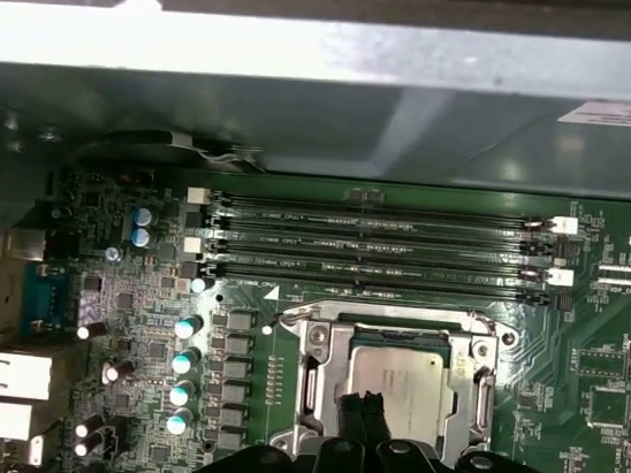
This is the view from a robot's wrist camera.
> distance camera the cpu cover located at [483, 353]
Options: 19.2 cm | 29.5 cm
19.2 cm
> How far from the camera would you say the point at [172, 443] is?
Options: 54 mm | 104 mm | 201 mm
201 mm
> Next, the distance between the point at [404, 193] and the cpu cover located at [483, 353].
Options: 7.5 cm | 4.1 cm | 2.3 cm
7.5 cm
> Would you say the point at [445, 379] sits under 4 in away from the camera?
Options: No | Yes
No
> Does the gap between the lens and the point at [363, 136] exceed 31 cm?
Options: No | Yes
No
